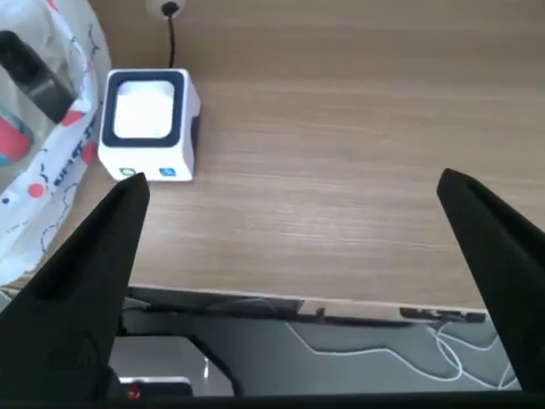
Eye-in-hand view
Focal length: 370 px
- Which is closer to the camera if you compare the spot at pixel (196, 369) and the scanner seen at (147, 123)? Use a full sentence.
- Comparing the spot at pixel (196, 369) and the scanner seen at (147, 123), the smaller distance from the camera belongs to the scanner seen at (147, 123).
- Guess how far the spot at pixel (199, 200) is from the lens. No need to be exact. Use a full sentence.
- The estimated depth of the spot at pixel (199, 200) from the camera is 42 cm.
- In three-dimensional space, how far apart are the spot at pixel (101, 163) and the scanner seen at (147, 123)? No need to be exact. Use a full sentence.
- Measured in 3D, the distance from the spot at pixel (101, 163) to the scanner seen at (147, 123) is 9 cm.
